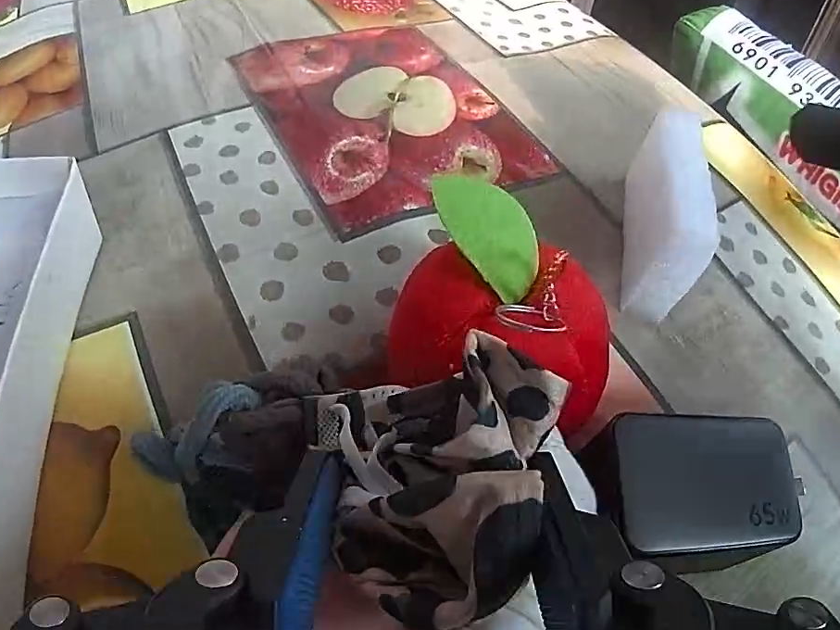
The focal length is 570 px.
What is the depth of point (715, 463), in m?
0.143
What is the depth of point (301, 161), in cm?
24.2
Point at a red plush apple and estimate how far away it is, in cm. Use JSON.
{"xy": [491, 268], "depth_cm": 15.1}
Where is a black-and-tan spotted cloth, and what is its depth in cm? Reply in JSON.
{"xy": [440, 502], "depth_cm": 10.0}
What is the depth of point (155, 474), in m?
0.156
